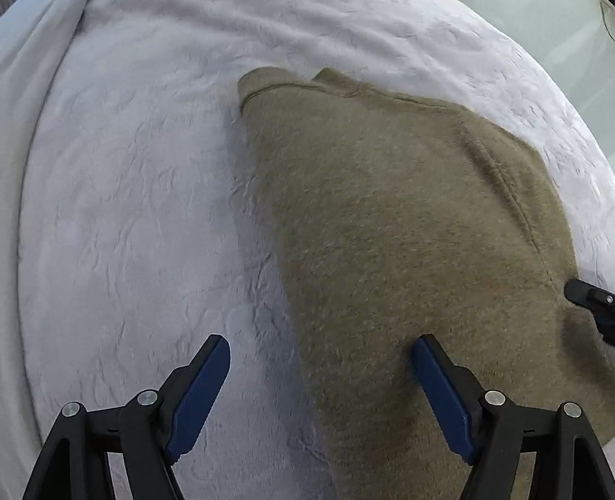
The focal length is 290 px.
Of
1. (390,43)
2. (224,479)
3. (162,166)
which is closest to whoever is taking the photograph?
(224,479)

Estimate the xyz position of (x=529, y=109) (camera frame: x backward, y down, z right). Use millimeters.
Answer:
(-248, -177, 269)

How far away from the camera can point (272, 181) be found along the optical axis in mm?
150

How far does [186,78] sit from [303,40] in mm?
105

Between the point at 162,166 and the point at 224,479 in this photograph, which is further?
the point at 162,166

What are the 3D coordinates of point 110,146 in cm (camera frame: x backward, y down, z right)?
(-16.8, -7.7, -14.5)

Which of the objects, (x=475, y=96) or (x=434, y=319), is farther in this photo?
(x=475, y=96)

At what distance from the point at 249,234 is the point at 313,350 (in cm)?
7.4

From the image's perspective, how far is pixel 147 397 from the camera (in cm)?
6.9

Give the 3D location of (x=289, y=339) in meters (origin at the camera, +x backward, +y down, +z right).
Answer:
(-0.145, 0.046, -0.009)

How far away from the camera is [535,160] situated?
0.20m

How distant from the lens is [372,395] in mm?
108

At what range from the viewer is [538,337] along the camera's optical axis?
0.12 meters

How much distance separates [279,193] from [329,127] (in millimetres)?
53

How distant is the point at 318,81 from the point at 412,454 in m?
0.24

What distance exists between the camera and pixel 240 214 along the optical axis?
0.16 m

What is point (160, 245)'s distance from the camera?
5.86 inches

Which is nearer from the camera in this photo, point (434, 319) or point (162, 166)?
point (434, 319)

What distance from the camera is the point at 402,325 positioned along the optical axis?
0.12 m

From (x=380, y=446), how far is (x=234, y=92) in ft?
0.78

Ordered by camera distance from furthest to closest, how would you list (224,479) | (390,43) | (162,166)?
1. (390,43)
2. (162,166)
3. (224,479)

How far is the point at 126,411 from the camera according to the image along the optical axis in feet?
0.20

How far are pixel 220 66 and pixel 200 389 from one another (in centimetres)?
22.7
